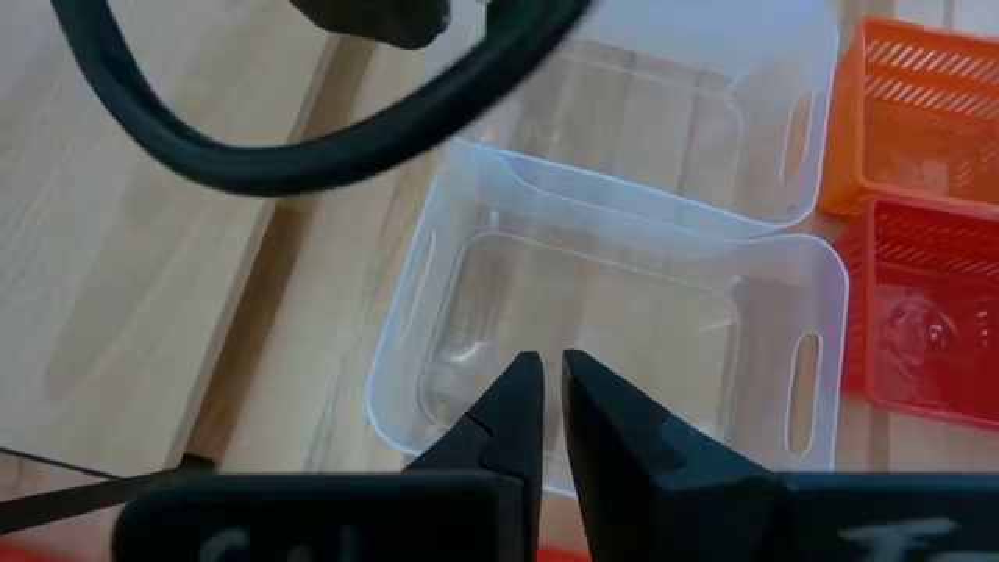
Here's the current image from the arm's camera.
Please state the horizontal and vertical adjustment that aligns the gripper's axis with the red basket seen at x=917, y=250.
24.0 cm to the right, 2.8 cm down
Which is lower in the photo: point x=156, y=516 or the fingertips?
point x=156, y=516
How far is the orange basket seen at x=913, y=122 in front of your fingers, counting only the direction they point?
27.2 cm
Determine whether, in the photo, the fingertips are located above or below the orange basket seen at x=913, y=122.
below
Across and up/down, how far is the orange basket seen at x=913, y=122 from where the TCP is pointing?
27.5 cm to the right, 4.4 cm up
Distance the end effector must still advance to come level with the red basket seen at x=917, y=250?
19.7 cm
